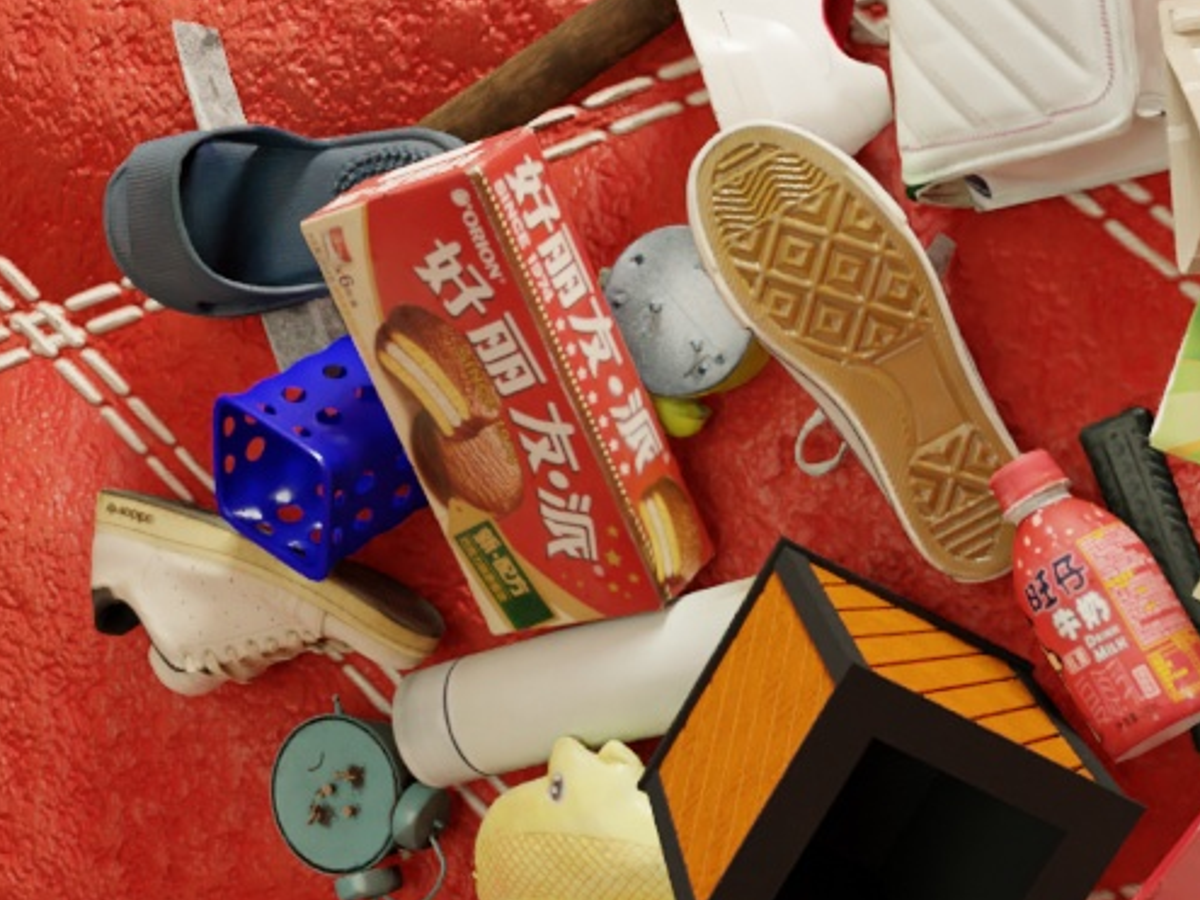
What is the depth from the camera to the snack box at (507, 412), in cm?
109.2
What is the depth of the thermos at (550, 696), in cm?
113.6
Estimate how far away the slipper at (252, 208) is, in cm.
116.7
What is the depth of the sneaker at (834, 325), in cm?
104.0
